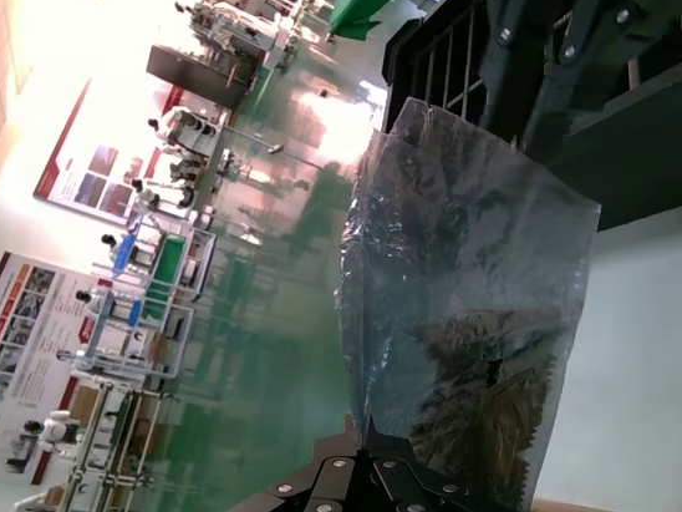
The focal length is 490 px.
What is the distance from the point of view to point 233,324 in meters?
5.00

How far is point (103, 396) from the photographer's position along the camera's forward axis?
5.88 m

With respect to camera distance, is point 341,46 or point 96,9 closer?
point 341,46

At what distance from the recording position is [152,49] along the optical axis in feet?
23.05

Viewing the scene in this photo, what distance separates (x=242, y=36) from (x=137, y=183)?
2.41 m

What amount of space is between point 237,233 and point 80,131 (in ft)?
10.30

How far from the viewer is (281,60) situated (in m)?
6.35

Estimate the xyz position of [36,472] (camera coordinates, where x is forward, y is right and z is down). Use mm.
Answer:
(6203, -3897, 2773)

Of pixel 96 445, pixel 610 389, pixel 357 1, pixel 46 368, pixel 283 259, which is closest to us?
pixel 610 389

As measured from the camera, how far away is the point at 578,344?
0.47 m

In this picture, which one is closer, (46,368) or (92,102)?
(46,368)

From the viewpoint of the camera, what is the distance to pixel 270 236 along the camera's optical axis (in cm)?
480.8

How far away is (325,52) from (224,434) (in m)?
3.79

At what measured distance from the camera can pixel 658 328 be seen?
41.0 centimetres

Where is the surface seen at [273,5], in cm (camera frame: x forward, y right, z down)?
(633.0, -88.8, -327.8)

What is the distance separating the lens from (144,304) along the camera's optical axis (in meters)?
6.12

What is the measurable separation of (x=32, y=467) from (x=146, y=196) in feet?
12.36

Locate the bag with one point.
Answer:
(468, 292)
